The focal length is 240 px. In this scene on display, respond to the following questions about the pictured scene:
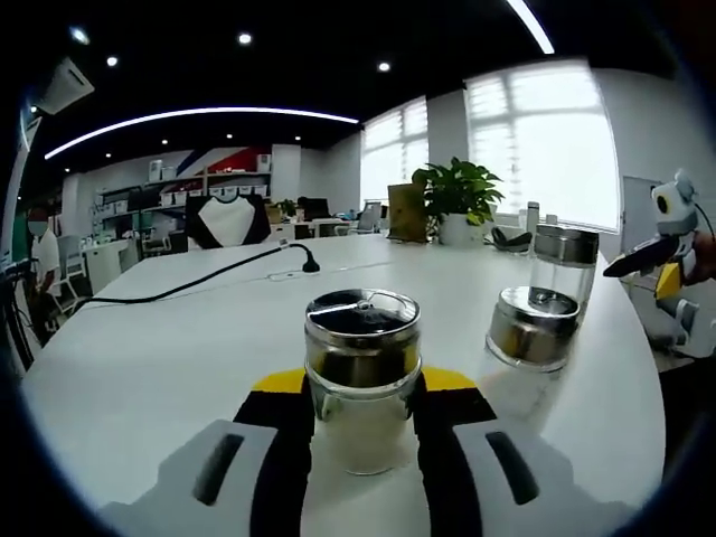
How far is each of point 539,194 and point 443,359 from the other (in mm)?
2395

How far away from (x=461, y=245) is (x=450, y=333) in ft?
2.356

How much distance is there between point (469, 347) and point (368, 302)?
16.2 cm

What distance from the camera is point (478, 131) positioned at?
217.6cm

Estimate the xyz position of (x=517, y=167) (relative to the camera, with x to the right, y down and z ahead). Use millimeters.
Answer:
(1560, -1017, 1896)

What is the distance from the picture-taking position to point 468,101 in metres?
2.153

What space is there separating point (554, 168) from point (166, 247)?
5851mm

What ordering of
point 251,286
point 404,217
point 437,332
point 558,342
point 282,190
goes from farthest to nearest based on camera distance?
point 282,190, point 404,217, point 251,286, point 437,332, point 558,342

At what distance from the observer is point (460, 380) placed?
8.7cm

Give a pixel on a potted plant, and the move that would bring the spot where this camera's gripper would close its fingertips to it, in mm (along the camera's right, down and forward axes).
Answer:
(457,201), offset (357, -300, 720)

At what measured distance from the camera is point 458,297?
1.116 feet

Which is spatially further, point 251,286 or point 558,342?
point 251,286

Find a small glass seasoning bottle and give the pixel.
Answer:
(361, 368)

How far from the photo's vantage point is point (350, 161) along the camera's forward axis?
447.7 centimetres

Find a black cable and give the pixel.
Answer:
(213, 274)

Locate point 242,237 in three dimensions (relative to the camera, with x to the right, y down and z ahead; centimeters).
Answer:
(-61.9, -14.2, 105.6)

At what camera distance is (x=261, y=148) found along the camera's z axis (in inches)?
173.90

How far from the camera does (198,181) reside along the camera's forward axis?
12.198 ft

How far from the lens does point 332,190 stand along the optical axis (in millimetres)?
5160

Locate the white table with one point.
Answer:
(145, 358)

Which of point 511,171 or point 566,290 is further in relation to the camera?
point 511,171
